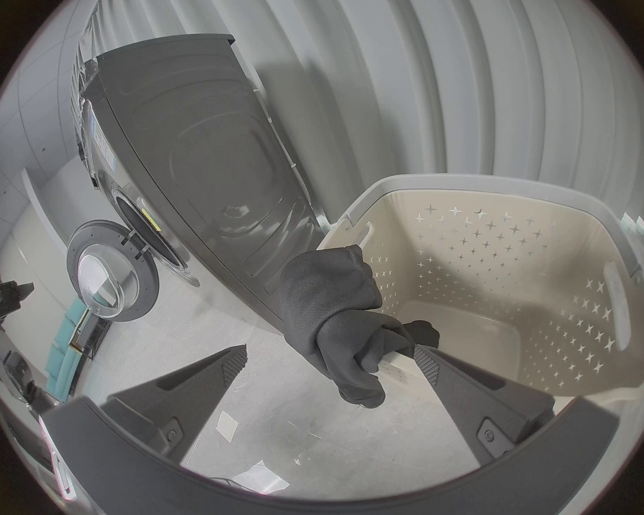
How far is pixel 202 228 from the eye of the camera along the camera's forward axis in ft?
0.994

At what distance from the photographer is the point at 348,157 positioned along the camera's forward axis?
0.601 meters

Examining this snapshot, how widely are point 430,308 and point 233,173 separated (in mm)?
583

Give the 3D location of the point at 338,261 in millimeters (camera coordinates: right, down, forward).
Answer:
(17, 4, 186)

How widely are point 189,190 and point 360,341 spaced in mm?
360

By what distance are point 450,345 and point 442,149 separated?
60.3cm

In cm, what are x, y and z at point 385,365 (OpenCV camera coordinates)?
(5.2, 9.0, 13.2)

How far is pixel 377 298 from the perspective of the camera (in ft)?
0.547

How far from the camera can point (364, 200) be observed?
266mm

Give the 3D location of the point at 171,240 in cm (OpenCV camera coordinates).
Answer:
(-29.6, -3.3, 29.3)

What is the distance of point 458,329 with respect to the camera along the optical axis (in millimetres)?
351

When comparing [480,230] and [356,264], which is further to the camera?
[480,230]

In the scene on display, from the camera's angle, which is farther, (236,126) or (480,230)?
(236,126)

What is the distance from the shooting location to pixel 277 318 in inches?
18.78

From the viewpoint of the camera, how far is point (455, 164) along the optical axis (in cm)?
49.5

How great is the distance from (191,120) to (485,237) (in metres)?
0.574

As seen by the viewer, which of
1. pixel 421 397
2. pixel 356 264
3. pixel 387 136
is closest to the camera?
pixel 356 264

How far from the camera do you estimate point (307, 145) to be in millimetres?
615

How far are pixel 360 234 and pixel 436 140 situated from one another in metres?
0.501

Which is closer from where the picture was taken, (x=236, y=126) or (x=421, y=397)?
(x=421, y=397)

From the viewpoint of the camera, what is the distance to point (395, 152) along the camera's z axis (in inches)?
22.86

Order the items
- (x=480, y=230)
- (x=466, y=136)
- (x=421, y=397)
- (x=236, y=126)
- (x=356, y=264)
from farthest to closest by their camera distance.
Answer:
(x=466, y=136) > (x=236, y=126) > (x=421, y=397) > (x=480, y=230) > (x=356, y=264)

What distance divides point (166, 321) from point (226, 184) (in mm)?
1136
